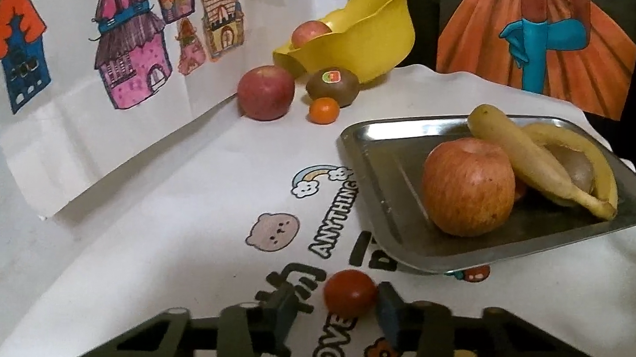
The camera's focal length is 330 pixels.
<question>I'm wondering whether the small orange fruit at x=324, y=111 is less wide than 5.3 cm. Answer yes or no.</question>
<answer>yes</answer>
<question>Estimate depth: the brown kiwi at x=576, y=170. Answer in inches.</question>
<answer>7.9 in</answer>
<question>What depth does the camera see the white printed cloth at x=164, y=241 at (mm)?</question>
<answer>208 mm</answer>
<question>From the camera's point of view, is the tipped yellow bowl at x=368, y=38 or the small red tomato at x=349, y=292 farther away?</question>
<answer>the tipped yellow bowl</answer>
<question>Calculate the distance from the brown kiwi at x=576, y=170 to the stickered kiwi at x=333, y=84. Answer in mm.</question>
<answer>279 mm</answer>
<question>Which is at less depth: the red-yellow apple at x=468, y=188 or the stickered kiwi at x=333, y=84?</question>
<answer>the red-yellow apple</answer>
